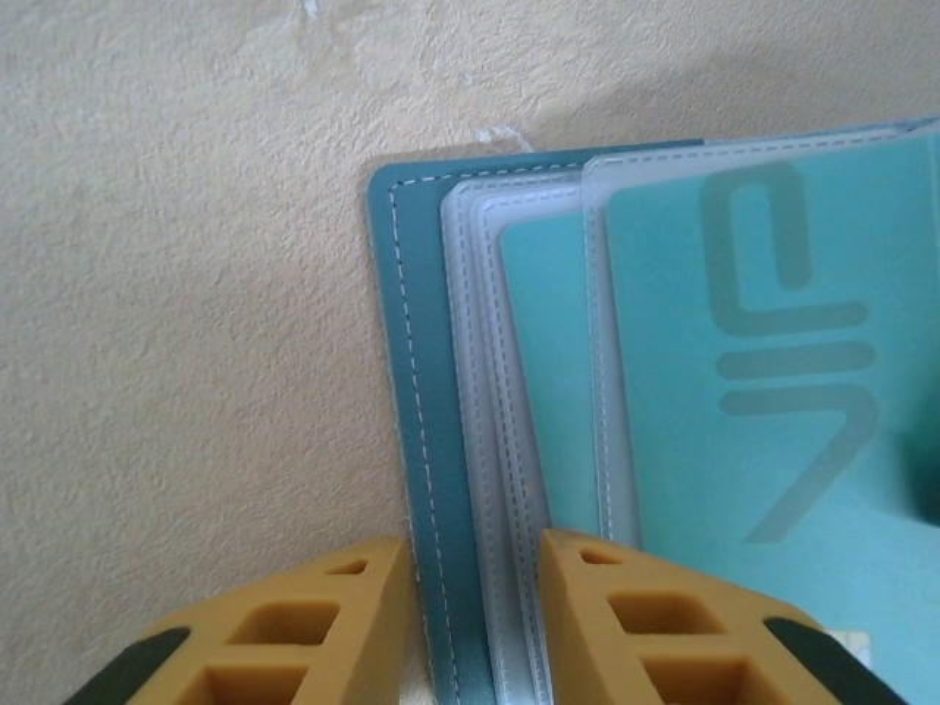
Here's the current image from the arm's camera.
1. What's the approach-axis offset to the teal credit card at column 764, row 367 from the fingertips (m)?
0.019 metres.
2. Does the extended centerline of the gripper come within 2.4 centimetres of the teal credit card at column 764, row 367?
Nope.
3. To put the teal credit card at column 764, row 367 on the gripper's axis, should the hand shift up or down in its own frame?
Up.
